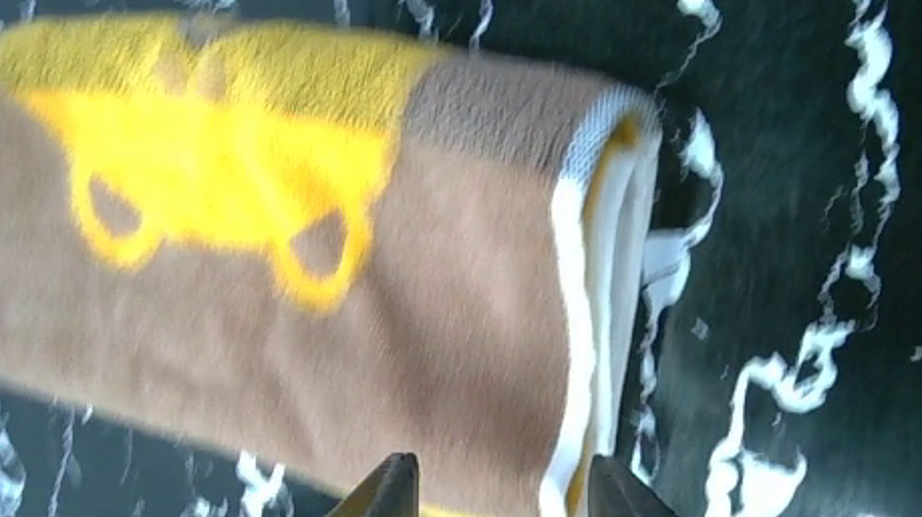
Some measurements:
What left-right shift would put the TCP in line with the cloth at <323, 252>?
(a) right by 5.0cm (b) left by 5.0cm
=> (b) left by 5.0cm
In the approach direction, what's the distance between the fingertips and the cloth at <323, 252>?
(a) 8.5cm (b) 22.8cm (c) 5.2cm (d) 13.9cm
=> (a) 8.5cm
